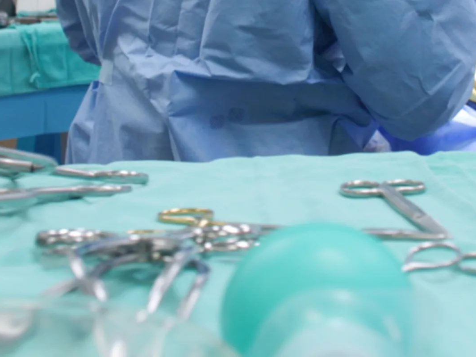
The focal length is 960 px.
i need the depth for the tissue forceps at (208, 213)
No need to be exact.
That's 0.64 m.
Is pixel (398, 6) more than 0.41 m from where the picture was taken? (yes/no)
yes
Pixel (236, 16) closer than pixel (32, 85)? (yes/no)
yes
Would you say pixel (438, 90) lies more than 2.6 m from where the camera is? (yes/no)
no
